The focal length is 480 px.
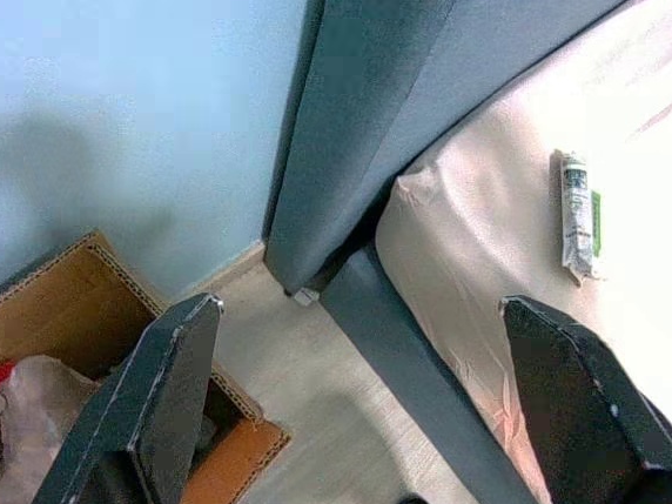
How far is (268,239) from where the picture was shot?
68.7 centimetres

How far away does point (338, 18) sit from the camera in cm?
32.5

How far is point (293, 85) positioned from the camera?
0.410 metres

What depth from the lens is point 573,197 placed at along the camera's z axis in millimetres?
453

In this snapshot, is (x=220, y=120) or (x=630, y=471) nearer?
(x=630, y=471)

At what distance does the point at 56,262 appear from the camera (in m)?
0.326

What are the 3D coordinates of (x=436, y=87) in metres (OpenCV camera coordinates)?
(0.074, -0.122, 0.358)

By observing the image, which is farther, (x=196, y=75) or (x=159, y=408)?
(x=196, y=75)

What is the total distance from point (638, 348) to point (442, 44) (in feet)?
1.003

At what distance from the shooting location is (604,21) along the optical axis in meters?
0.614

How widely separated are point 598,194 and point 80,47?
0.451 m

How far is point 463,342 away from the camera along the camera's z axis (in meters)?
0.514

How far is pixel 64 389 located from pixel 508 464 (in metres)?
0.496

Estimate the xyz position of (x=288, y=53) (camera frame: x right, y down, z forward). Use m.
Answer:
(-0.037, -0.153, 0.369)

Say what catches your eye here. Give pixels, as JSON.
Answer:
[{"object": "cardboard box", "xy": [55, 300]}]

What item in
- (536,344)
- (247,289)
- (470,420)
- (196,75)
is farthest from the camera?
(247,289)

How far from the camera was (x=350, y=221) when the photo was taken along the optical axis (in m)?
0.538

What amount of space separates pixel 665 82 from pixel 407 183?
0.370 metres
